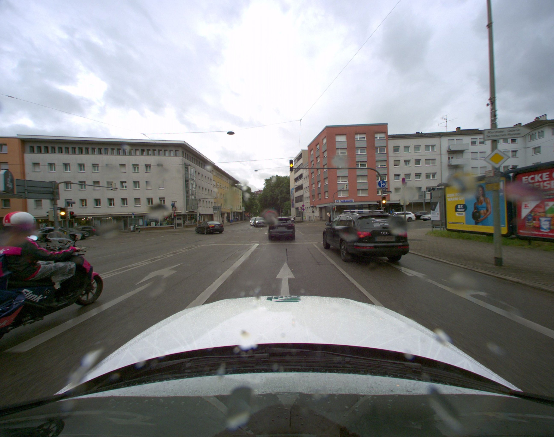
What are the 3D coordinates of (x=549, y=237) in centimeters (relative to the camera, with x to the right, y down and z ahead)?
(980, 71, 755)

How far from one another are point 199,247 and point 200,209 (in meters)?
37.1

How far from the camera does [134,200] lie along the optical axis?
36501mm

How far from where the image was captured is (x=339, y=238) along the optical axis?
752cm

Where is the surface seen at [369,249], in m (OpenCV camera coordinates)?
(2.37, 0.87, 5.56)

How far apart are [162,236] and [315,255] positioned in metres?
20.7

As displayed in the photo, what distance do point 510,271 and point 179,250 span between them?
12.2m

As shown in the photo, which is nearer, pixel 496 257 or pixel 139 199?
pixel 496 257

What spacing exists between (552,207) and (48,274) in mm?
13826

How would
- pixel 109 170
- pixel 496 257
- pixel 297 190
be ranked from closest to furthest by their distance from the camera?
pixel 496 257
pixel 109 170
pixel 297 190

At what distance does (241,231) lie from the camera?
23.8 m

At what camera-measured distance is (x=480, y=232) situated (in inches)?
407

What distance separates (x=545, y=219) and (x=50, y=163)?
179ft

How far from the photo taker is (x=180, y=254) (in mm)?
9261

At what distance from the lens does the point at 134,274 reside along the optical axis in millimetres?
5825

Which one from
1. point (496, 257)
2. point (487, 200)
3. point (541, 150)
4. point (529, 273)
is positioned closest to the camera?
point (529, 273)

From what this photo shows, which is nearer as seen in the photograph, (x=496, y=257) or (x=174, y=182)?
(x=496, y=257)

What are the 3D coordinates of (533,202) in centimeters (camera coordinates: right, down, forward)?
(980, -55, 804)

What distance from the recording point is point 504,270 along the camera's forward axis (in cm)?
552

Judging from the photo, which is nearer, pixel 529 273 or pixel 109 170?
pixel 529 273

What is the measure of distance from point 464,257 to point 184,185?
40.5 m

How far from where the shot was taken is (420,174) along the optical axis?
4172 cm

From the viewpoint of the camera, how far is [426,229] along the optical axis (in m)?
18.0
